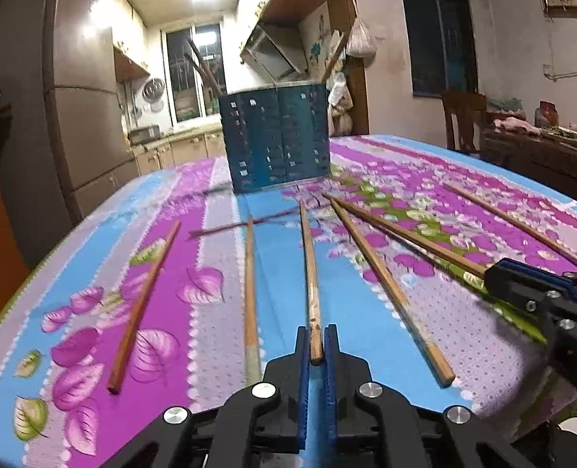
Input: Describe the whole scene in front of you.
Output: A table covered with a colourful striped and flowered cloth has several wooden chopsticks or thin sticks scattered across it, with a dark blue holder standing at the far end. Black gripper parts show at the bottom and right edges. Behind the table is a kitchen with cabinets, windows and a wooden chair.
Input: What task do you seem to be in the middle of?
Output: I seem to be picking up scattered wooden sticks, perhaps to put them in the blue holder.
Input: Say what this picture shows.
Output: It shows thin wooden sticks spread over a brightly patterned tablecloth in a kitchen, with a dark blue holder containing utensils behind them and black gripper parts in the foreground.
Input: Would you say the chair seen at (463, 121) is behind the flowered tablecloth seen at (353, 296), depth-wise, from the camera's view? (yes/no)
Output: Yes.
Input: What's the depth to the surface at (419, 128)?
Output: 166.2 cm.
